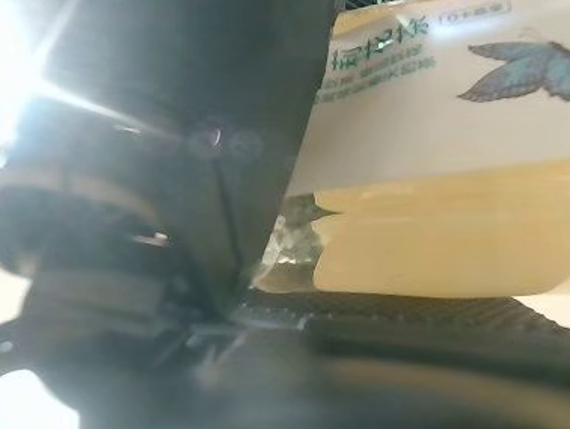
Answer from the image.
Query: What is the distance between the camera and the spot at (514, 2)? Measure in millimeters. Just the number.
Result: 82
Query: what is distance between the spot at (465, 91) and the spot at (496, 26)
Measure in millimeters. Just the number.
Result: 15
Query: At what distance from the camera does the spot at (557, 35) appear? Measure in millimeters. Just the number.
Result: 77
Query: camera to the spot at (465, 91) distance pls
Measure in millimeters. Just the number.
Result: 79
